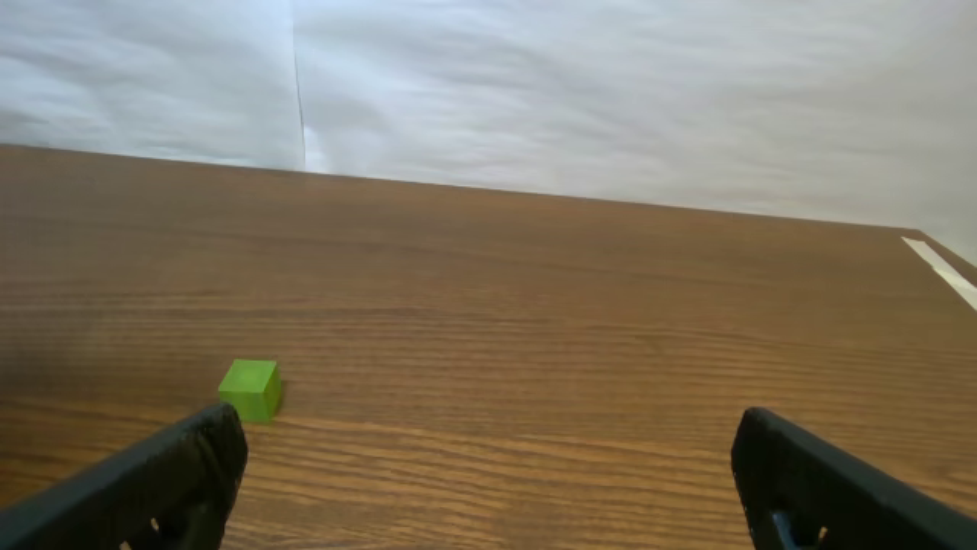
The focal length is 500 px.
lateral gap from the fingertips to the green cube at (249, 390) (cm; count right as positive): -14
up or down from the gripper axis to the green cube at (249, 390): down
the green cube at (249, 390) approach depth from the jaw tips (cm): 15
